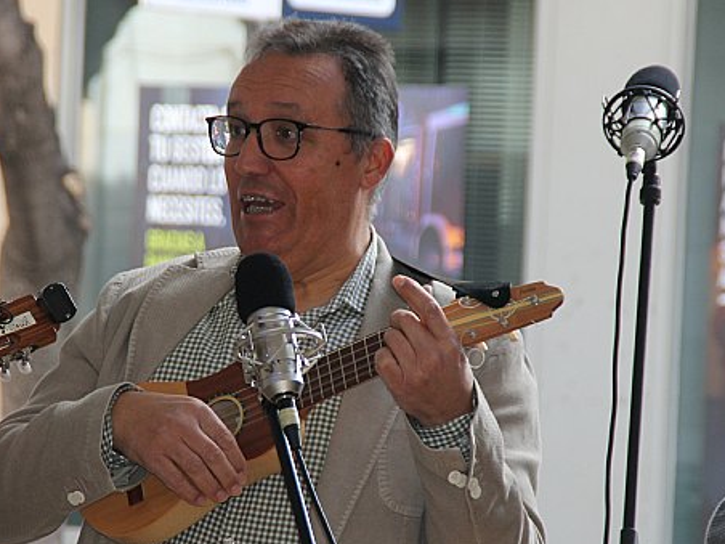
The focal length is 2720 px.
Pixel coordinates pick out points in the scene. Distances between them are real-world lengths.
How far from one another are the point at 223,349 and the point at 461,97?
21.5ft

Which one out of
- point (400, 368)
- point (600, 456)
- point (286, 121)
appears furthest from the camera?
point (600, 456)

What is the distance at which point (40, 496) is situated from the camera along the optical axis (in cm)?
469

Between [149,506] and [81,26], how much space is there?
738 cm

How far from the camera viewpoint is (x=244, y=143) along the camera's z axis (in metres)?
4.90

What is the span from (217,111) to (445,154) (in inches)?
39.1

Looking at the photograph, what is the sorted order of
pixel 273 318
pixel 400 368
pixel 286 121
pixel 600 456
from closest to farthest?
1. pixel 273 318
2. pixel 400 368
3. pixel 286 121
4. pixel 600 456

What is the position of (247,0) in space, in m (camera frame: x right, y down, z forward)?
(-0.39, -0.93, 9.29)

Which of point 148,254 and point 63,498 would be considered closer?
point 63,498

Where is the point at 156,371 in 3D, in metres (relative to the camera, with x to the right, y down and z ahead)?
(-0.37, 0.18, 4.92)

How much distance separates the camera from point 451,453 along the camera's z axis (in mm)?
4163

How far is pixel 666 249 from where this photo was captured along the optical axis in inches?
424

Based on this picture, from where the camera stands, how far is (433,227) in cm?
1119

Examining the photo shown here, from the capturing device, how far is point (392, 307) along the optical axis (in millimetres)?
4886

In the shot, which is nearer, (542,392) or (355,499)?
(355,499)

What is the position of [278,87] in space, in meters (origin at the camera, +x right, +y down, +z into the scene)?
(-0.15, -0.34, 4.94)

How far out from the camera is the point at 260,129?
490 cm

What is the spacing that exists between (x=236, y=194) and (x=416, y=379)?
98 cm

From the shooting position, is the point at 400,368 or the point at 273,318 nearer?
the point at 273,318

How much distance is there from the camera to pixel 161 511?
459 cm

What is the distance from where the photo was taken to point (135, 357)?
4957mm

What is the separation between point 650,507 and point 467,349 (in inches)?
251

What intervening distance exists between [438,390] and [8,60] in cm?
523
